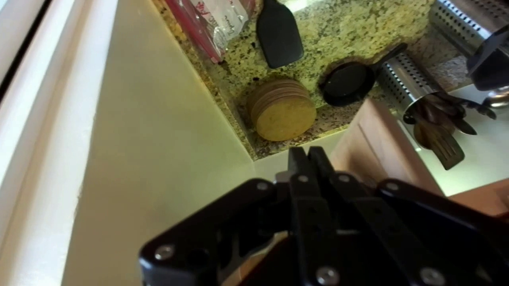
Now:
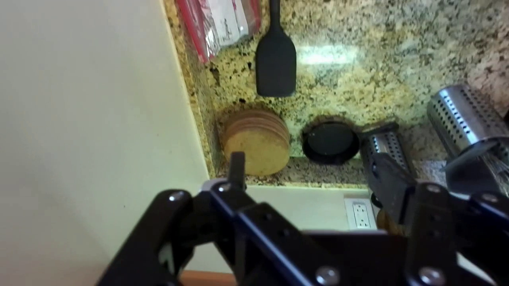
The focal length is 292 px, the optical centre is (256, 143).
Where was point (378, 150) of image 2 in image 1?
[395, 74]
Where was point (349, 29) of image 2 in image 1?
out of view
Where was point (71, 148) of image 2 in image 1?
[184, 194]
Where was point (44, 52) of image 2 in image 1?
[139, 130]
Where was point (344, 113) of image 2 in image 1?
[353, 53]
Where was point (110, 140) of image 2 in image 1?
[196, 171]
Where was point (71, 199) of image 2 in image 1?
hidden
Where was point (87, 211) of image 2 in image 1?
hidden
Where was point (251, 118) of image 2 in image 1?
[271, 92]
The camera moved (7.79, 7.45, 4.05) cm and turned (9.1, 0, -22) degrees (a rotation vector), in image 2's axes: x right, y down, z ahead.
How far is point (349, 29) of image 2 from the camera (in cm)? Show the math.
Same point in image 1: out of view, so can't triangulate
Depth ≈ 63.0 cm
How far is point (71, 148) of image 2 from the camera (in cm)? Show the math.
Same point in image 1: (184, 194)
Lens distortion: small
With the camera's turn undone = (184, 194) rotated by (-9.1, 0, 22) degrees = (158, 210)
Disparity in x = 158 - 71 = 87 px
Pixels from centre = 158 - 256 = -98 px
Depth = (focal length · move right - pixels from centre · move ahead) / disparity = (292 · 7.79 - (-98) · 4.05) / 87 = (2274.68 - (-396.9)) / 87 = 2671.58 / 87 = 30.7 cm
